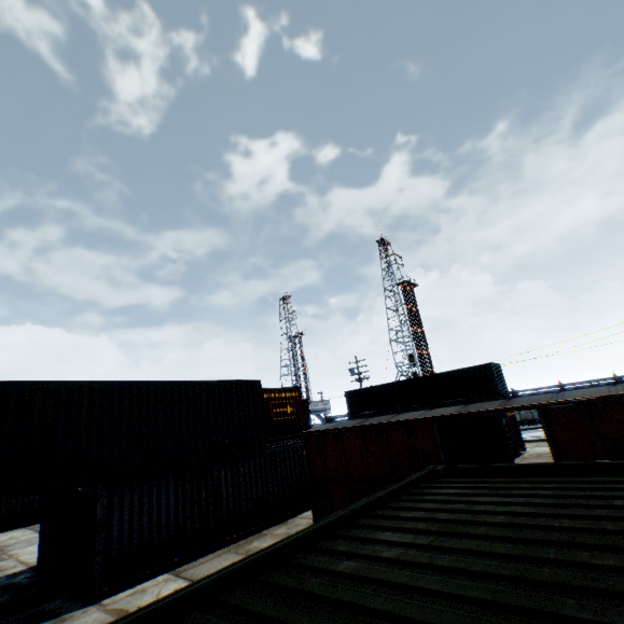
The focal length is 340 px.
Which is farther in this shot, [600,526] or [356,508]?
[356,508]

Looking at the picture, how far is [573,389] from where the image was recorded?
917cm

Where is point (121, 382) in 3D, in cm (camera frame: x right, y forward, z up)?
(-642, 1133, -237)

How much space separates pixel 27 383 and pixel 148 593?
6730 mm

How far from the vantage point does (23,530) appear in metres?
20.3

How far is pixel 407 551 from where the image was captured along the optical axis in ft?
7.94

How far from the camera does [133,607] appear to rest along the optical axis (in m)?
8.64

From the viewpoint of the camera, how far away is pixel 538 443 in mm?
26490

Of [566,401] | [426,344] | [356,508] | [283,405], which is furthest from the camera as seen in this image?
[426,344]

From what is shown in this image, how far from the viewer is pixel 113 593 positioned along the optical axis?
9.55 metres

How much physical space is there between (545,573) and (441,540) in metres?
0.76

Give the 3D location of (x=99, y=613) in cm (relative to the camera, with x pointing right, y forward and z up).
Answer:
(-538, 852, -764)

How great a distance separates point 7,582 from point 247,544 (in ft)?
27.6

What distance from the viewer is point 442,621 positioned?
1.59 metres

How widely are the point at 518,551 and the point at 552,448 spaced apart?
765 cm

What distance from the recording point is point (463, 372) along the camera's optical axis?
24833 millimetres

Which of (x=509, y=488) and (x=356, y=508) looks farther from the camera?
(x=509, y=488)

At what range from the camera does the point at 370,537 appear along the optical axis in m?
2.79

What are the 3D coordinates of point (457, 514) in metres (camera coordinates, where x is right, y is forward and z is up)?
(1.26, 3.06, -1.78)

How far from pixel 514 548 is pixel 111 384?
1188 centimetres

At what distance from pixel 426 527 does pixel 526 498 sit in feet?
3.72

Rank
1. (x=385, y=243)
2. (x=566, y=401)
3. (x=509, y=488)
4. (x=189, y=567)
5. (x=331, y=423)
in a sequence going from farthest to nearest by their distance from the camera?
(x=385, y=243), (x=331, y=423), (x=189, y=567), (x=566, y=401), (x=509, y=488)

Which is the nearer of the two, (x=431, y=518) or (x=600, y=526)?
(x=600, y=526)
